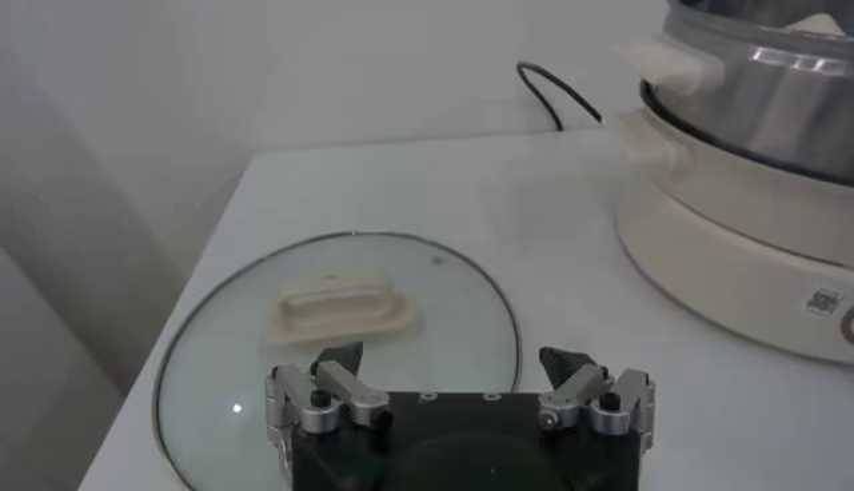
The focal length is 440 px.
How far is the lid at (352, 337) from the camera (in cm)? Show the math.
True span ≈ 28.5 cm
Opposite edges: (155, 421), (490, 280)
Span in pixels = sqrt((490 - 155)^2 + (421 - 280)^2) = 363 px
Distance from the camera = focal length * true span / span in pixels = 440 * 28.5 / 363 = 34.5 cm
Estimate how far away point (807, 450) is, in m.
0.283
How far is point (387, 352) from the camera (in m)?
0.348
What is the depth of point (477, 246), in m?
0.459
